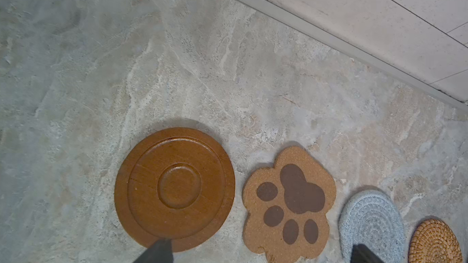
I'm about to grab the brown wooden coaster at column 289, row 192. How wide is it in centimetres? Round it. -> 12 centimetres
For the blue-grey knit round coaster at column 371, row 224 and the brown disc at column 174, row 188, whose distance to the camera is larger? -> the blue-grey knit round coaster
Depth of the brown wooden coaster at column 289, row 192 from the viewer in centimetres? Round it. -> 26 centimetres
